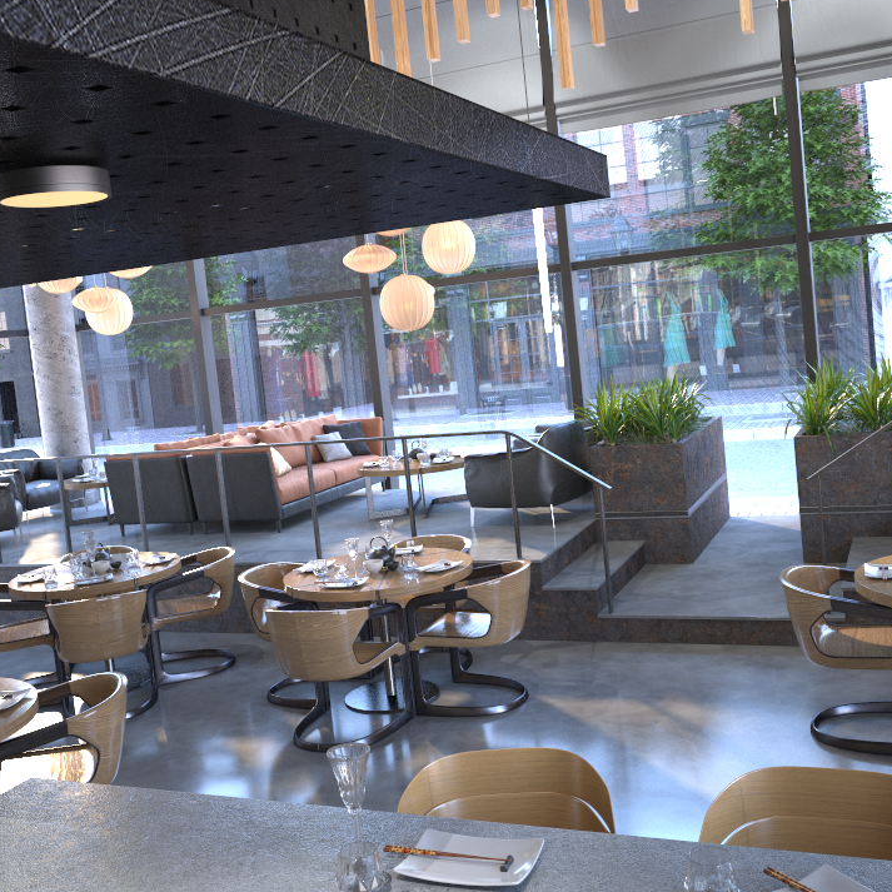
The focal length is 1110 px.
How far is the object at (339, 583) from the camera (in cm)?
607.2
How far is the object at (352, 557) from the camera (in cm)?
618.3
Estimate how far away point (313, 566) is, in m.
6.55
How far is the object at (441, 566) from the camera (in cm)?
621.1
